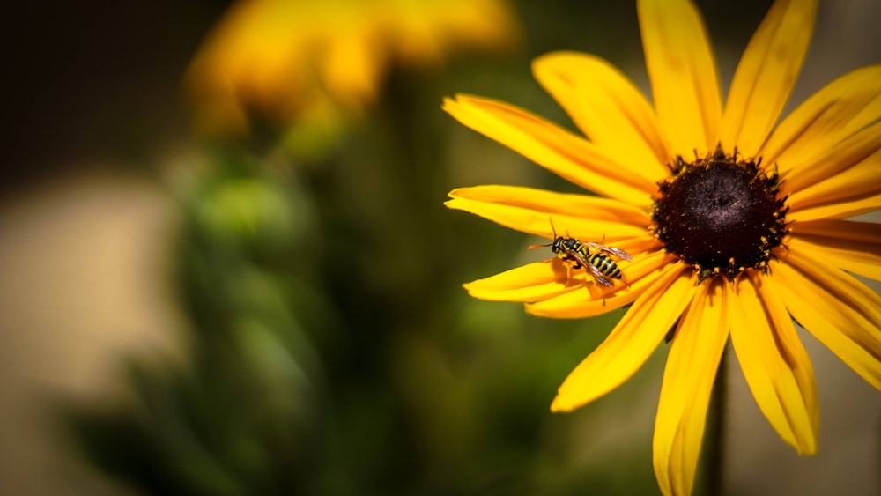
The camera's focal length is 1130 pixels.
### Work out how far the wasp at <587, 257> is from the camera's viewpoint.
Estimated at 14.4 centimetres.

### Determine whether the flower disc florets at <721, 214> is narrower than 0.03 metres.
yes

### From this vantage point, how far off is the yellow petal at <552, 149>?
15.5 centimetres.

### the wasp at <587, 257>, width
It measures about 0.3 centimetres.

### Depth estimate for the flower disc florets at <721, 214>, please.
Its depth is about 14.8 centimetres.

